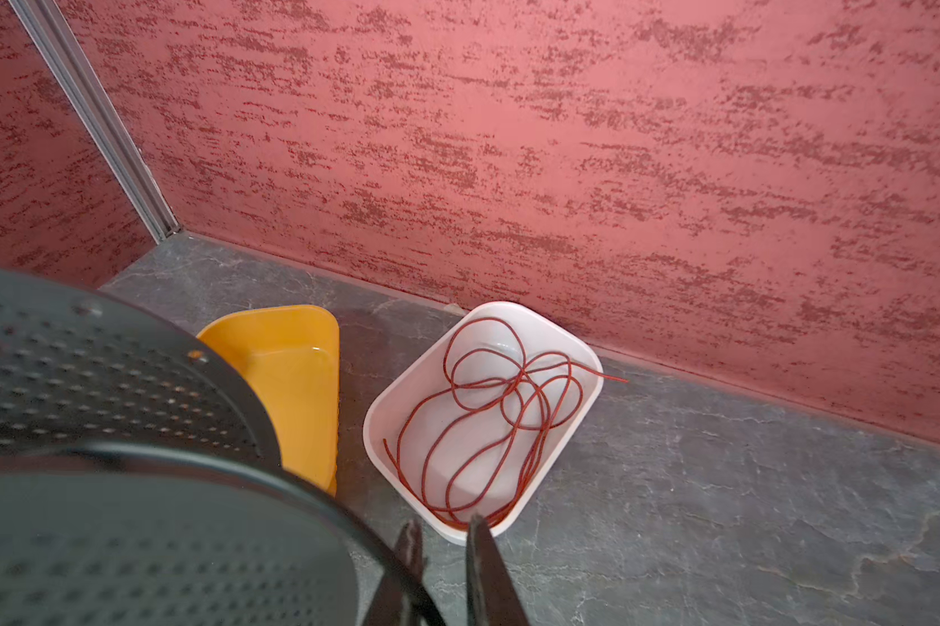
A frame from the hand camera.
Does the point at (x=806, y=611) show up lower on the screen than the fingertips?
yes
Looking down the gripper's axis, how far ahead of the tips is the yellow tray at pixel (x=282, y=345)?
37.0 cm
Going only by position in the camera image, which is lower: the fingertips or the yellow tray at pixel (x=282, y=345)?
the fingertips
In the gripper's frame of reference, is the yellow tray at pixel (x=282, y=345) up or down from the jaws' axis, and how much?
15.6 cm down
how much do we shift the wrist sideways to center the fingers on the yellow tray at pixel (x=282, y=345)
19.8 cm left
